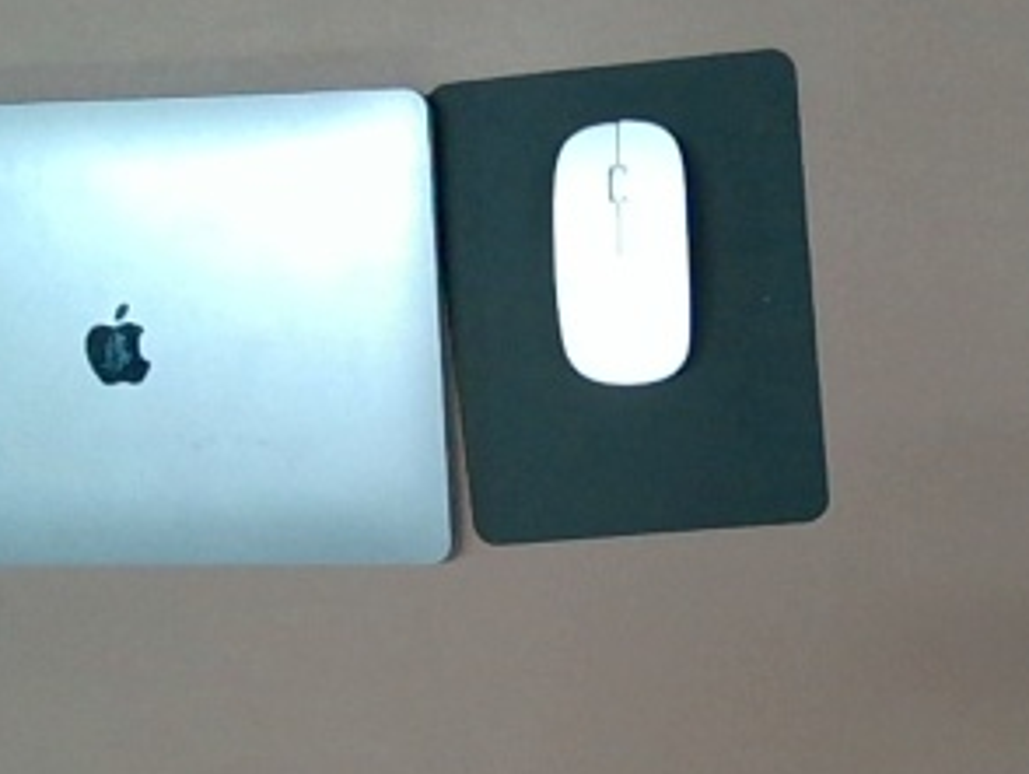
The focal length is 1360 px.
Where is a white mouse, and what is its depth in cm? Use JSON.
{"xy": [624, 194], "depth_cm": 58.3}
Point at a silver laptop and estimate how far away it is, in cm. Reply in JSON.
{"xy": [124, 330], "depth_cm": 61.4}
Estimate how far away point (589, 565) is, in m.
0.630
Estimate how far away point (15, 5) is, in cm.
60.3
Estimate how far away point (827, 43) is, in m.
0.585
